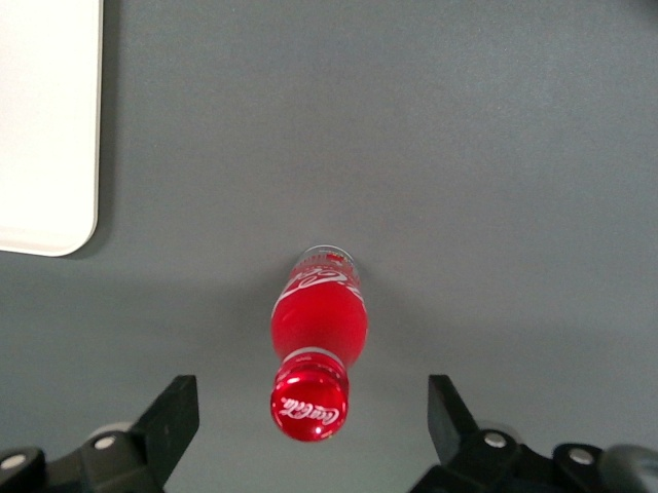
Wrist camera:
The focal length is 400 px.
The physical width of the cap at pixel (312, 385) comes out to 2.7 centimeters.
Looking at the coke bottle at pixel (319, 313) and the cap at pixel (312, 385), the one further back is the coke bottle.
